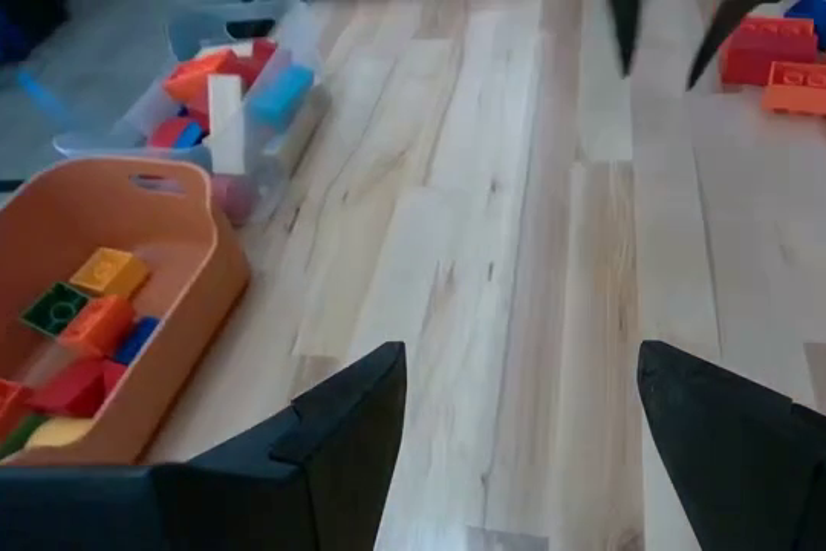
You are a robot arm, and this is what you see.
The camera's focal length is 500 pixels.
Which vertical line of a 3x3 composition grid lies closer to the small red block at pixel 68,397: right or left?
Left.
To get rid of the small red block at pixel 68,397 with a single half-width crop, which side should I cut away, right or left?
Left.
